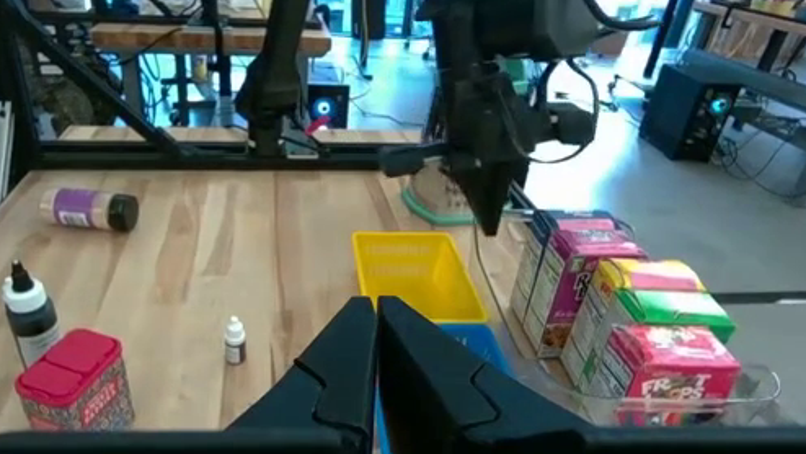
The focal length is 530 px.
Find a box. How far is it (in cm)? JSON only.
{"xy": [578, 247], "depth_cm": 46.1}
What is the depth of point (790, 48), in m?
3.147
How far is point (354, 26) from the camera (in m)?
4.103
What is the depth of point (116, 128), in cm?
91.8
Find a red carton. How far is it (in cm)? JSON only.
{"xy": [74, 392], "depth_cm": 35.5}
